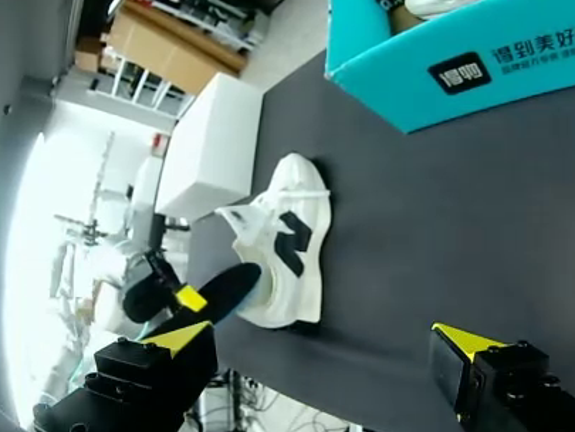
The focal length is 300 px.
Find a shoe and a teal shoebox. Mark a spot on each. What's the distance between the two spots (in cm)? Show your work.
Shoe: pixel (283, 228), depth ≈ 44.4 cm
Teal shoebox: pixel (500, 30), depth ≈ 19.3 cm
Offset across the image ≈ 28.2 cm
Depth offset = 44.4 − 19.3 = 25.1 cm
Straight-line distance = √(offset across the image² + depth offset²) = √(28.2² + 25.1²) = 37.8 cm
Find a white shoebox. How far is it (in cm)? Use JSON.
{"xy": [206, 175], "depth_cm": 60.6}
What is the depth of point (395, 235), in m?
0.385
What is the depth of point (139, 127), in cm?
414.3
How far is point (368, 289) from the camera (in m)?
0.399
